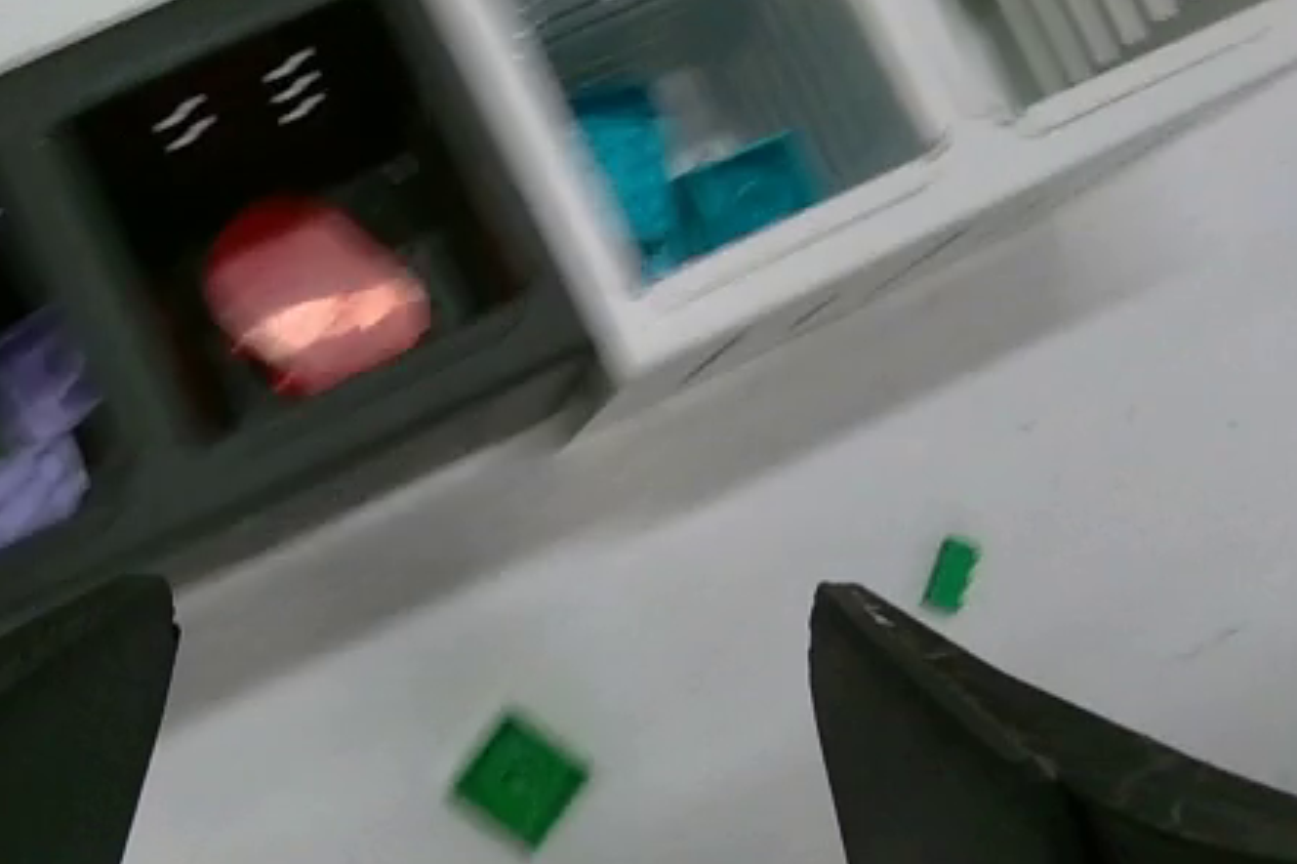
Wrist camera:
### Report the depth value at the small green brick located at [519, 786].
~34.5 centimeters

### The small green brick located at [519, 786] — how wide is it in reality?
~3.1 centimeters

